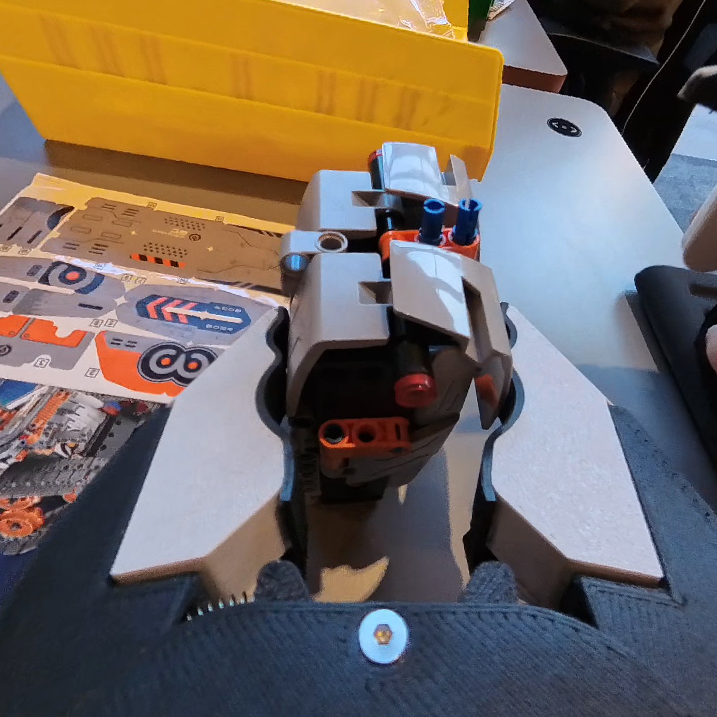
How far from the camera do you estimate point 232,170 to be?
0.286 metres

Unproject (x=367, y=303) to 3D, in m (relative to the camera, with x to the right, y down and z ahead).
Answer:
(0.002, -0.011, 0.084)

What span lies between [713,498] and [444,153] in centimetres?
23.8

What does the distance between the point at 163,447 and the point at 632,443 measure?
0.091m

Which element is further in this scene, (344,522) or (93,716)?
(344,522)

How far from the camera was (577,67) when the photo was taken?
742 millimetres

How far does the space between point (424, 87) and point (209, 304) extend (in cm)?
16.5

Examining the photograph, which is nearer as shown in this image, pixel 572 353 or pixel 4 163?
pixel 572 353

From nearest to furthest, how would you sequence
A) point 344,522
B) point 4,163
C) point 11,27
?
point 344,522 < point 11,27 < point 4,163

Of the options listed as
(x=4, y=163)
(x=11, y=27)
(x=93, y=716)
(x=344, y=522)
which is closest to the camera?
(x=93, y=716)

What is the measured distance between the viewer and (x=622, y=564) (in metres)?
0.059

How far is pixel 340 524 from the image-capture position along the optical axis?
16.9 centimetres

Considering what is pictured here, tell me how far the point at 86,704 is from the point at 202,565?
18 mm

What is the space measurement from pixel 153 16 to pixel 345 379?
0.234m

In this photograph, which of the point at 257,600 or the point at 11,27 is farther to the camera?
the point at 11,27

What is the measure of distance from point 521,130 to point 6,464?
1.414 feet

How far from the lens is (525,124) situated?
14.91 inches

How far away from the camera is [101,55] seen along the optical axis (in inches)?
9.05

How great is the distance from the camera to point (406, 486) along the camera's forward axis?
0.179 meters

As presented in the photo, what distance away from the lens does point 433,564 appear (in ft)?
0.536

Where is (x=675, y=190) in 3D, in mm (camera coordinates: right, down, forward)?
(1456, -769, 1755)

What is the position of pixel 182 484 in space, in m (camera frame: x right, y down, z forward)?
(-0.030, 0.022, 0.077)

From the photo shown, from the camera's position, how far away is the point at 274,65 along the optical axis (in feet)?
0.733
